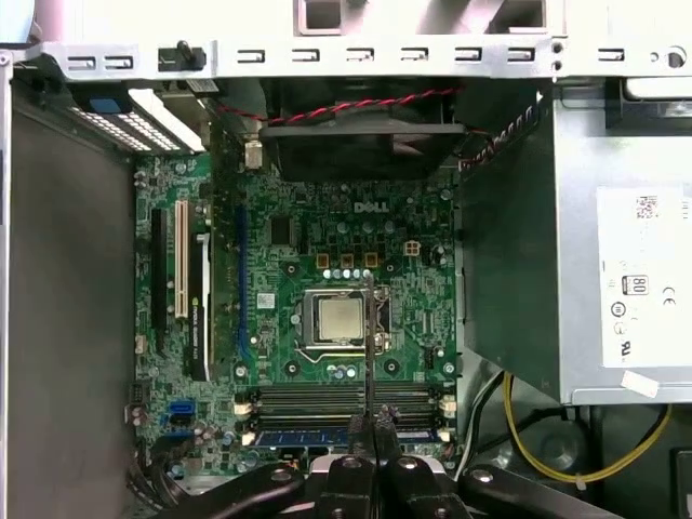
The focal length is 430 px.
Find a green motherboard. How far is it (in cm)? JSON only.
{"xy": [255, 262], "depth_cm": 32.8}
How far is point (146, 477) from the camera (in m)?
0.301
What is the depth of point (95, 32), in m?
0.341
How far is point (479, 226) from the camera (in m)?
0.296
